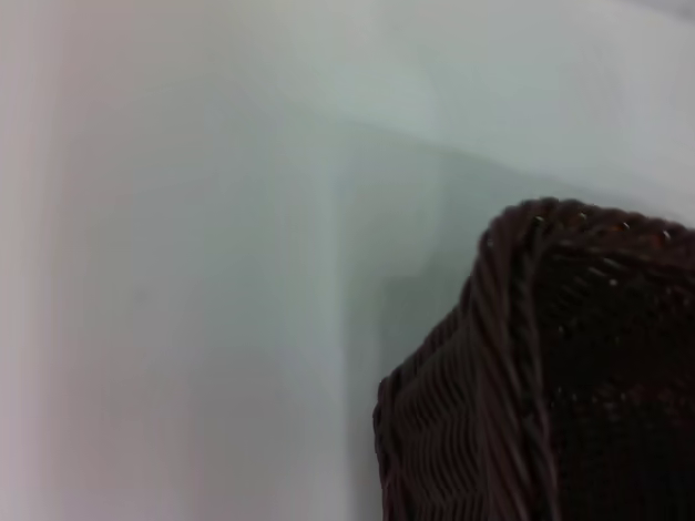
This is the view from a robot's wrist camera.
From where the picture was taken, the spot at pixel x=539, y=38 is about 39.7 cm away.
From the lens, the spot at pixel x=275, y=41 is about 32.9 cm away.
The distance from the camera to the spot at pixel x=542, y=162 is 36.9 cm.
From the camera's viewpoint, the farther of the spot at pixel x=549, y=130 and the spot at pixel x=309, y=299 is the spot at pixel x=549, y=130.
